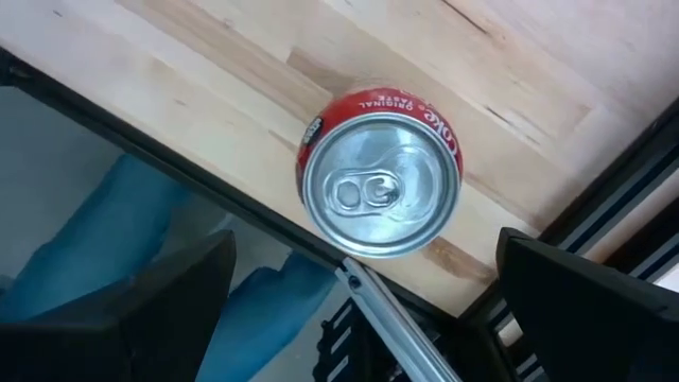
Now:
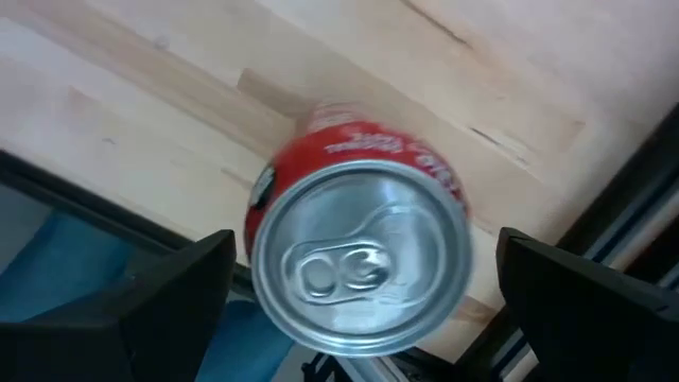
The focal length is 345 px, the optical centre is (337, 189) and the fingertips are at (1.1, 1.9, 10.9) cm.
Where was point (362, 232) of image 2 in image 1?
[380, 164]
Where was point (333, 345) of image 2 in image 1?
[354, 248]
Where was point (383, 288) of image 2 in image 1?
[393, 206]
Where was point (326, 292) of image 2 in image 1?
[352, 206]
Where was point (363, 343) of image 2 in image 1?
[376, 249]
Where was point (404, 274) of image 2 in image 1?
[408, 197]
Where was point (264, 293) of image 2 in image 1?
[310, 206]
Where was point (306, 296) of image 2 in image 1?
[338, 209]
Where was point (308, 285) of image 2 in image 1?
[340, 201]
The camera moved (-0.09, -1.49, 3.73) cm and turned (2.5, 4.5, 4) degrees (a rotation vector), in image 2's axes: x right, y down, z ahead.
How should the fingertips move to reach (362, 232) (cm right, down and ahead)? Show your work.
Same point in image 1: (380, 164)
Lens distortion: small
Corrected for the turn = (380, 164) rotated by (-2.5, -4.5, -4) degrees = (351, 177)
Parallax in y = 177 - 232 = -55 px
Pixels from centre = 177 - 189 = -12 px
Depth = (focal length * move down - pixels from centre * move ahead) / parallax = (345 * (-1.49) - (-12) * 3.73) / (-55) = (-514.05 - (-44.76)) / (-55) = -469.29 / (-55) = 8.5 cm
Right of the camera = (x - centre x) * depth / focal length = (362 - 337) * 8.5 / 345 = 0.6 cm
Down from the camera = (y - centre y) * depth / focal length = (232 - 189) * 8.5 / 345 = 1.1 cm
From the fingertips = (right, down, depth) - fingertips = (0.6, 1.1, 8.5) - (1.1, 1.9, 10.9) = (-0.5, -0.8, -2.4) cm
Between the fingers? maybe
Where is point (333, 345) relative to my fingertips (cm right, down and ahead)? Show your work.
Same point in image 1: (354, 248)
Lens distortion: small
Corrected for the turn = (354, 248) rotated by (-2.5, -4.5, -4) degrees = (332, 263)
Parallax in y = 263 - 345 = -82 px
Pixels from centre = 263 - 189 = 74 px
Depth = (focal length * move down - pixels from centre * move ahead) / parallax = (345 * (-1.49) - 74 * 3.73) / (-82) = (-514.05 - 276.02) / (-82) = -790.07 / (-82) = 9.6 cm
Right of the camera = (x - centre x) * depth / focal length = (333 - 337) * 9.6 / 345 = -0.1 cm
Down from the camera = (y - centre y) * depth / focal length = (345 - 189) * 9.6 / 345 = 4.3 cm
From the fingertips = (right, down, depth) - fingertips = (-0.1, 4.3, 9.6) - (1.1, 1.9, 10.9) = (-1.2, 2.4, -1.3) cm
Between the fingers? no
